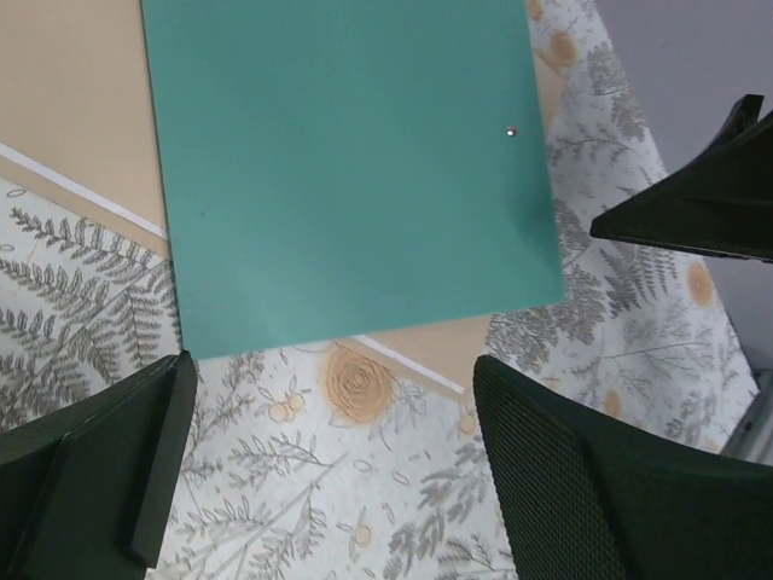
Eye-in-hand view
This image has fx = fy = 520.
Counting only the direction the gripper points, the teal folder is ahead of the jaw tips by 0.14 m.
To grasp the teal folder, the jaws have to slide right.
